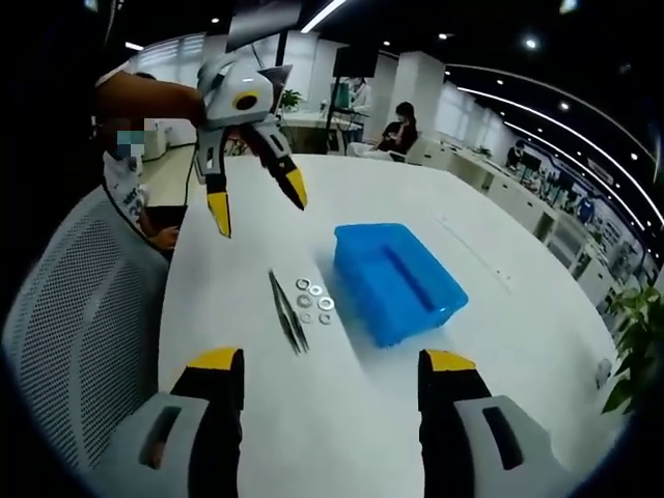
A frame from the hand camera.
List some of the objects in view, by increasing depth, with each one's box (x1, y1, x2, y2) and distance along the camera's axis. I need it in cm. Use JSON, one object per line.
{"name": "metal tweezers", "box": [269, 270, 309, 354], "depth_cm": 23.0}
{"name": "metal washer", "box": [297, 294, 313, 308], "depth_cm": 25.9}
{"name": "metal washer", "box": [317, 297, 335, 311], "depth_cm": 26.2}
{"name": "metal washer", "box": [296, 278, 311, 290], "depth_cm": 28.1}
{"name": "blue plastic bin", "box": [334, 224, 468, 348], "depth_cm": 29.5}
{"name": "green potted plant", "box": [280, 89, 303, 112], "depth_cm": 243.7}

